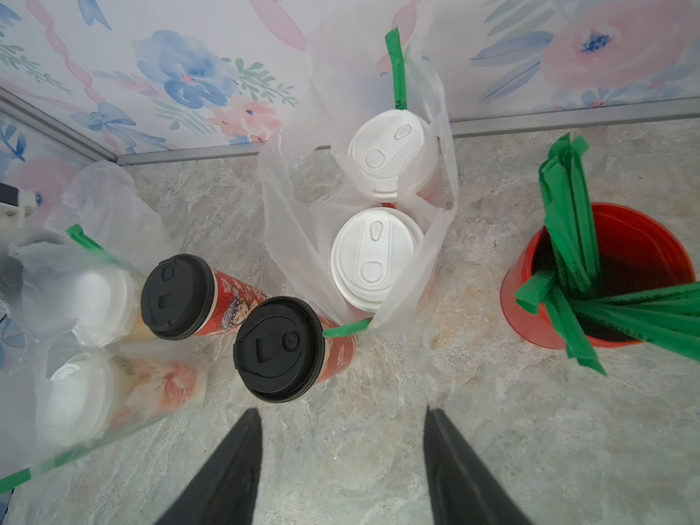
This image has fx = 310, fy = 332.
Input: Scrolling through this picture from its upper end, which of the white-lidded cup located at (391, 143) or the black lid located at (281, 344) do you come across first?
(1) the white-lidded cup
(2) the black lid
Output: (1)
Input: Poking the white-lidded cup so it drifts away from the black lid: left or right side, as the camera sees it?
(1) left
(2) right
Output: (1)
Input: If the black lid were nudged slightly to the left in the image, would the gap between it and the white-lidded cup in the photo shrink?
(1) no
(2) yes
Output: (1)
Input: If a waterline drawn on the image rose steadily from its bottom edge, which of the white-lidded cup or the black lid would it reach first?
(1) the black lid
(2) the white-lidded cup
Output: (1)
